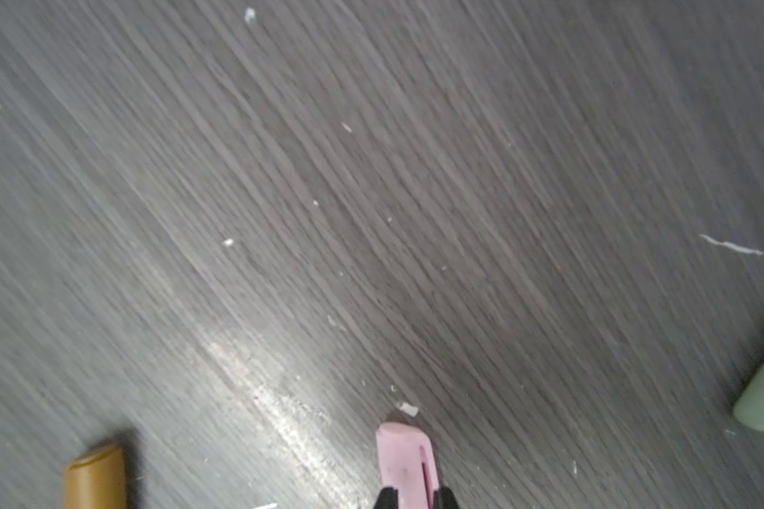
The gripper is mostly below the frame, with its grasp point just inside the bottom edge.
**Question:** Left of the end effector or right of it, where's the pale green pen near x=760, y=411?
**Answer:** Right.

**Question:** Determine if the end effector, advanced 4 centimetres along its pointing direction, would still be short of the pale green pen near x=760, y=411. Answer yes or no.
**Answer:** No.

